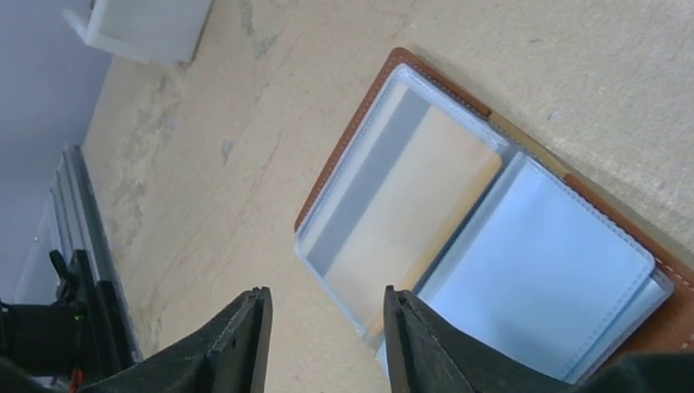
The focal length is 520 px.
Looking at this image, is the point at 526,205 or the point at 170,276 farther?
the point at 170,276

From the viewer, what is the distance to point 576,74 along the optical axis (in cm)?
16.9

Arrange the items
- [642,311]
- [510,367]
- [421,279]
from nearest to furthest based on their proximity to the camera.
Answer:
1. [510,367]
2. [642,311]
3. [421,279]

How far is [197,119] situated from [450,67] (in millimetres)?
236

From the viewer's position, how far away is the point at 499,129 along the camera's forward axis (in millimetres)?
182

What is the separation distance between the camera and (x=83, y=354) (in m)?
0.444

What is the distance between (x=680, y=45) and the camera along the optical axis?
0.147 metres

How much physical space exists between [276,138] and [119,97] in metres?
0.330

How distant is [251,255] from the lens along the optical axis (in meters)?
0.299

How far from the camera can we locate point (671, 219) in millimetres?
143

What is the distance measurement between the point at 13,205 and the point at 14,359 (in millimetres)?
338

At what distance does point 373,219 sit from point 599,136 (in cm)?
8.6

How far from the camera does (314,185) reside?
9.97 inches

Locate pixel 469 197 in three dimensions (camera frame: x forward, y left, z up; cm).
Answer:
(17.7, -4.1, 0.0)

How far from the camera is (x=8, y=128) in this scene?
61.9cm

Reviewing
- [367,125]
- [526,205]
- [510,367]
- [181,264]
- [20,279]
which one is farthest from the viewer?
[20,279]

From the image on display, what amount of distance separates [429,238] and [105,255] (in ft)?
1.339

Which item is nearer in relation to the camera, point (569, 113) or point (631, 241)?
point (631, 241)

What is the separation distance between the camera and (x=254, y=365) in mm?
106

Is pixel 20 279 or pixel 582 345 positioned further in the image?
pixel 20 279

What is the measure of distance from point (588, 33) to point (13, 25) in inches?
24.23

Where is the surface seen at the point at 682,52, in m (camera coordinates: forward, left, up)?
(0.147, -0.095, 0.041)

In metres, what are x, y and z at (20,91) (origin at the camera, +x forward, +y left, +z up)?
(0.602, 0.391, 0.126)
